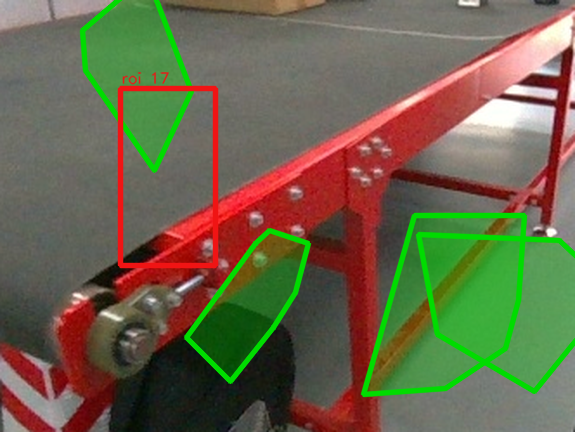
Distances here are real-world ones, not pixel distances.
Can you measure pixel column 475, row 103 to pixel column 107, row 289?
Approximately 98 cm.

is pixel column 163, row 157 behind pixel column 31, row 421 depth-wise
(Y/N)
N

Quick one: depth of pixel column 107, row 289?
72 cm.

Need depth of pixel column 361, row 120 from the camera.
I'd estimate 112 cm.

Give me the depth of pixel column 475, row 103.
145 cm, roughly.

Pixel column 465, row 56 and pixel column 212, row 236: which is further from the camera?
It's pixel column 465, row 56.

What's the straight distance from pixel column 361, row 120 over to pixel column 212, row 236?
~43 cm

